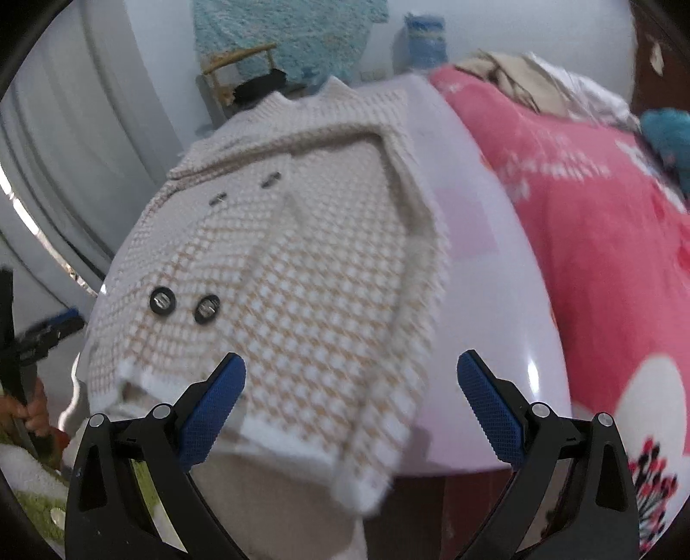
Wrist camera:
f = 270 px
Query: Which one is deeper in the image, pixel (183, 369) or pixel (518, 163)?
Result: Pixel (518, 163).
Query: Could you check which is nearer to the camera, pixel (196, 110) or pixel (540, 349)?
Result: Pixel (540, 349).
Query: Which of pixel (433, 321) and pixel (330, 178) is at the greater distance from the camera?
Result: Pixel (330, 178).
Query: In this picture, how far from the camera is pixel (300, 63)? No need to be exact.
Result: Roughly 1263mm.
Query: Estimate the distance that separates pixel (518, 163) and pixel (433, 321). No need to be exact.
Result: Roughly 237mm.
